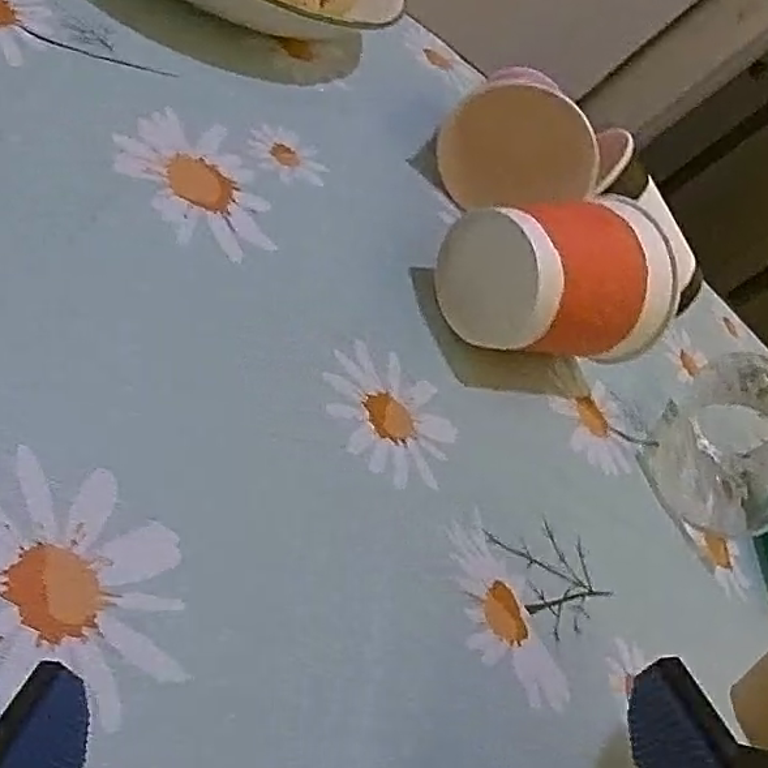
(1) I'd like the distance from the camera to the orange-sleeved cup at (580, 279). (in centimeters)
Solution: 29.7 cm
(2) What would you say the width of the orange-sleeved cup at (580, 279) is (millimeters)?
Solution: 61 mm
